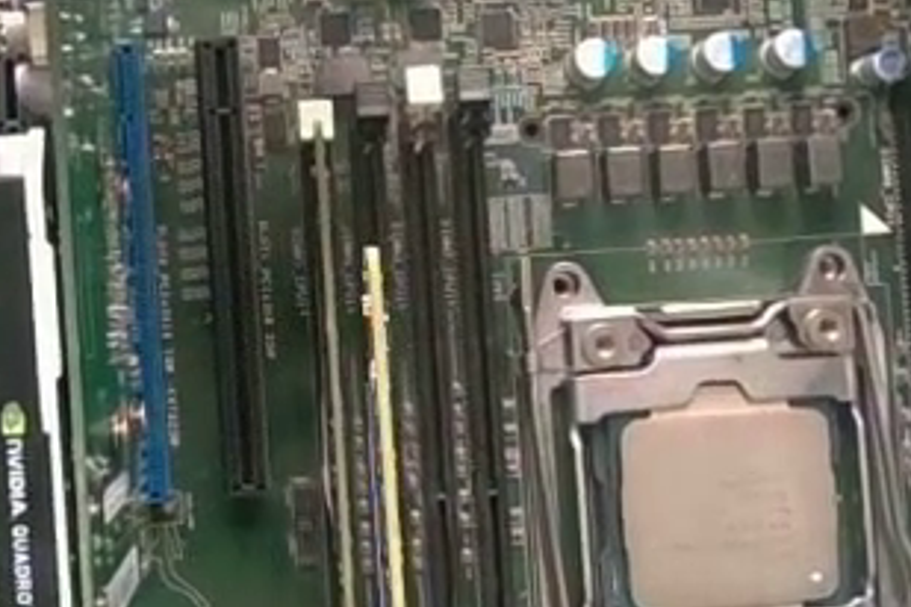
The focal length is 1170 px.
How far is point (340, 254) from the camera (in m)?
0.234
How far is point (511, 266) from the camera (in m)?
0.240
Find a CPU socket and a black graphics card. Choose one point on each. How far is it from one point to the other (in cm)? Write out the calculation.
CPU socket: pixel (729, 508), depth ≈ 23.4 cm
Black graphics card: pixel (30, 440), depth ≈ 16.6 cm
Offset across the image ≈ 12.5 cm
Depth offset = 23.4 - 16.6 = 6.8 cm
Distance = sqrt(offset across the image^2 + depth offset^2) = sqrt(12.5^2 + 6.8^2) = 14.2 cm
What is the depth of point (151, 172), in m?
0.237
